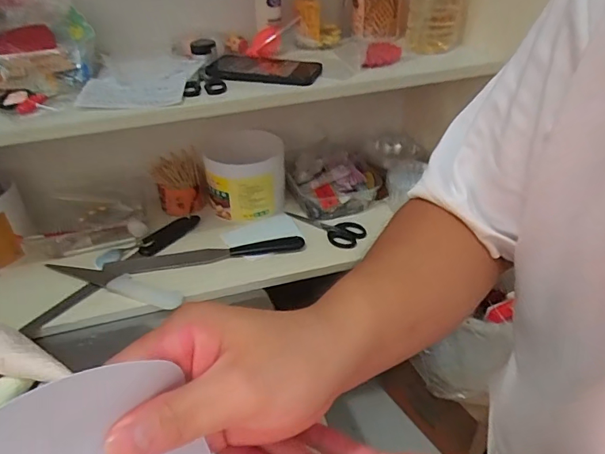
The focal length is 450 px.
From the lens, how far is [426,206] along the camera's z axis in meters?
0.326

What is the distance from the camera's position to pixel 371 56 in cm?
67.0

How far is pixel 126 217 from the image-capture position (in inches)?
29.14

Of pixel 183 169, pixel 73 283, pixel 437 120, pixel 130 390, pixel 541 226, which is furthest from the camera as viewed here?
pixel 437 120

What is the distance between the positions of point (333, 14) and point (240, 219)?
1.217 feet

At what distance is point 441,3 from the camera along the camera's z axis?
0.665 meters

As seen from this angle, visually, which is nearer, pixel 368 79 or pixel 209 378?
pixel 209 378

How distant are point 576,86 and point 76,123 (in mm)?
487

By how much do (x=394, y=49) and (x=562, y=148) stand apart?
494 mm

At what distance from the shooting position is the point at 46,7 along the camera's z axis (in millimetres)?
560

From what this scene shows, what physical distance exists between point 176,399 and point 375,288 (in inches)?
4.91

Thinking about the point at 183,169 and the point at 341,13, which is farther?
the point at 183,169

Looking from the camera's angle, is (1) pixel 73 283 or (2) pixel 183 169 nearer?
(1) pixel 73 283

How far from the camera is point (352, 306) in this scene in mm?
230

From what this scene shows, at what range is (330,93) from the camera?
0.599 meters

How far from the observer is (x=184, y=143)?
2.589 feet

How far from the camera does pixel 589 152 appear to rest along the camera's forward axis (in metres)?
0.229

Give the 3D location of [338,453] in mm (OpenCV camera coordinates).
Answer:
(18, 120, 239)

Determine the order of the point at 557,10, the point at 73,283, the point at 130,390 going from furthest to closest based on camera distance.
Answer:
1. the point at 73,283
2. the point at 557,10
3. the point at 130,390

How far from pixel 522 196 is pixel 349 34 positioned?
558 mm

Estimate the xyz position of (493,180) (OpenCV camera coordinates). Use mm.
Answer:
(121, -30, 296)

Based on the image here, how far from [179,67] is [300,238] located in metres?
0.317

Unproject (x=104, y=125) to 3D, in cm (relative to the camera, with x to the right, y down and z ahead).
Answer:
(-23.3, -11.9, 50.8)
